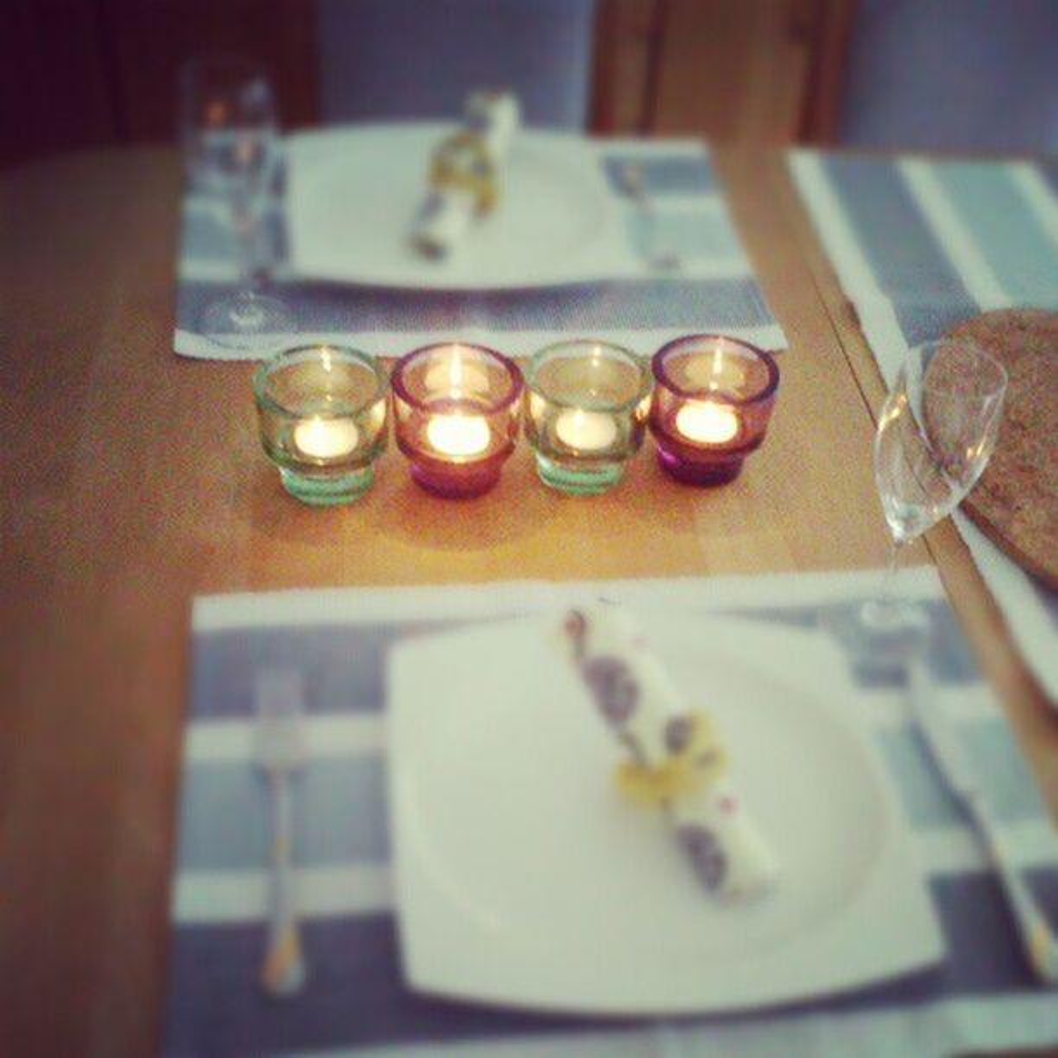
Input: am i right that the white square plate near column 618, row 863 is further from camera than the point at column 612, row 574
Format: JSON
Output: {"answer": false}
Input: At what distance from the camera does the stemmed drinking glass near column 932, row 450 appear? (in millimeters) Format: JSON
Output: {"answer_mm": 1150}
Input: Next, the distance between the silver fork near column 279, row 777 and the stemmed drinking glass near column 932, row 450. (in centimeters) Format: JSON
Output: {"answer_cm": 41.8}
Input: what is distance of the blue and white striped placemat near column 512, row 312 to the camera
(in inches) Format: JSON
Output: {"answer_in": 55.1}
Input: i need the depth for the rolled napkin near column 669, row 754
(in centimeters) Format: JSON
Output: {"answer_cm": 100.5}
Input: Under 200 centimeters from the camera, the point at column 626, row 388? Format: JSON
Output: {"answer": true}
